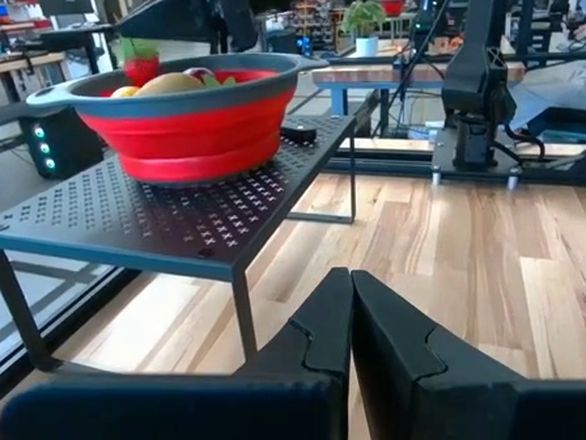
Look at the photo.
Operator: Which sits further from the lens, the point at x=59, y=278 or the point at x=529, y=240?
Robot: the point at x=59, y=278
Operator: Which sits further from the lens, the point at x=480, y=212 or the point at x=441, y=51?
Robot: the point at x=441, y=51
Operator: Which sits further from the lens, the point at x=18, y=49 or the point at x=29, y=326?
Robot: the point at x=18, y=49
